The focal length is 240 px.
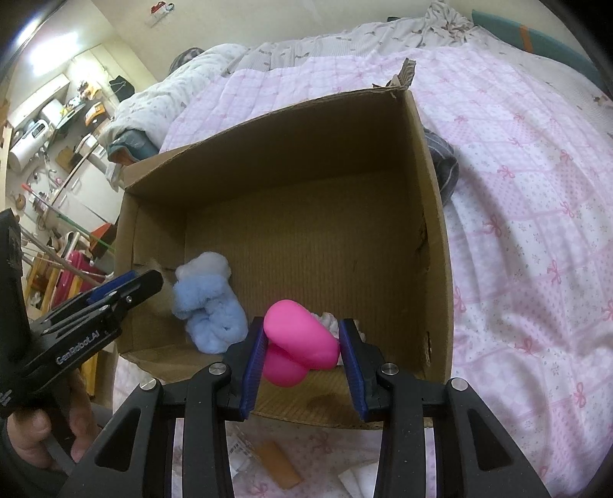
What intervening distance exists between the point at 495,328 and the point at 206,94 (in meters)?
0.885

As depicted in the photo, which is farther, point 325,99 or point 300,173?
point 300,173

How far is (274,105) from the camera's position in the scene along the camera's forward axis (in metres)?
0.516

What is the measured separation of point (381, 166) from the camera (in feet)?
0.623

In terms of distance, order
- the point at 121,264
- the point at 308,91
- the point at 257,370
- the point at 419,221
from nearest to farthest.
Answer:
the point at 257,370 < the point at 419,221 < the point at 121,264 < the point at 308,91

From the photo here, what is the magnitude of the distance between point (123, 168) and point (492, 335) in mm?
1142

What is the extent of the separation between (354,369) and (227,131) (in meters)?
0.163

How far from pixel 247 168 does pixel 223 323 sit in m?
0.149

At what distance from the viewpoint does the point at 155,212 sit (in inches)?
9.50

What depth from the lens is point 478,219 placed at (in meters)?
0.197

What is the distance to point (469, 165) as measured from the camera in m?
0.210

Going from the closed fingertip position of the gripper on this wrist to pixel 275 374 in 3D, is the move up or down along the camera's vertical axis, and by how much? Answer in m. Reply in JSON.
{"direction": "down", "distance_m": 0.020}

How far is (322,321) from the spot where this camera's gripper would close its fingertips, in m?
0.055

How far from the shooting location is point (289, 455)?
162 millimetres

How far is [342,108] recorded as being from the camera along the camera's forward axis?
0.121 meters

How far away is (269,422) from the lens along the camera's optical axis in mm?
183

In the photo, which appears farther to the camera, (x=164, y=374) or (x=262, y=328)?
(x=164, y=374)

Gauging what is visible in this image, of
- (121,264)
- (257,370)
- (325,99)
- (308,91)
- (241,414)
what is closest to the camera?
(241,414)

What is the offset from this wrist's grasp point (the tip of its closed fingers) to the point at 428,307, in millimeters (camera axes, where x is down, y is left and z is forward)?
(-10, -78, 5)

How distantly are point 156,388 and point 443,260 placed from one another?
12.5 cm

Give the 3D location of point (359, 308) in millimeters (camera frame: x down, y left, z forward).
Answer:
(37, -47, 197)

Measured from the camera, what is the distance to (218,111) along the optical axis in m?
0.515

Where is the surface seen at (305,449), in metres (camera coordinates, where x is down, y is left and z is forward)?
(0.161, -0.001, 0.161)

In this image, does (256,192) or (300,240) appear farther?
(256,192)

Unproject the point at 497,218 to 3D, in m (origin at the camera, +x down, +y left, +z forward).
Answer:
(-0.049, -0.198, 0.178)

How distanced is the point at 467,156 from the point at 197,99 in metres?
0.750

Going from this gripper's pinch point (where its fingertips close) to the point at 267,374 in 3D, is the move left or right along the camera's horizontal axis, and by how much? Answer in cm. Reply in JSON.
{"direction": "left", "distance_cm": 2.0}
